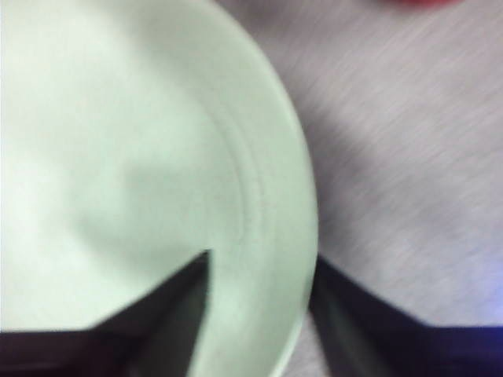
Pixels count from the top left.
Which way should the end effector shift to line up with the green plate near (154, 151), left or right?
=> Left
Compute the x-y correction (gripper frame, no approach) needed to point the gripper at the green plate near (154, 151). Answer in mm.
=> 47 millimetres to the left, 31 millimetres up
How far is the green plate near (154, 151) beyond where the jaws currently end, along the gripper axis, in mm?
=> 44 millimetres
